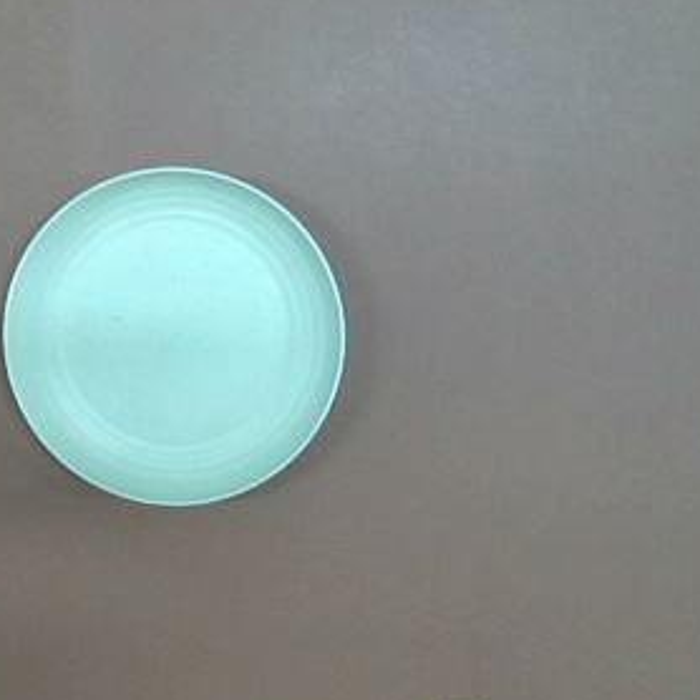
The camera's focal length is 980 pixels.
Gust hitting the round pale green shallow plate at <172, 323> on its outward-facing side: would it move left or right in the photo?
Right.
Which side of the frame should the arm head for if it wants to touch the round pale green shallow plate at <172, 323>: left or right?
Left.
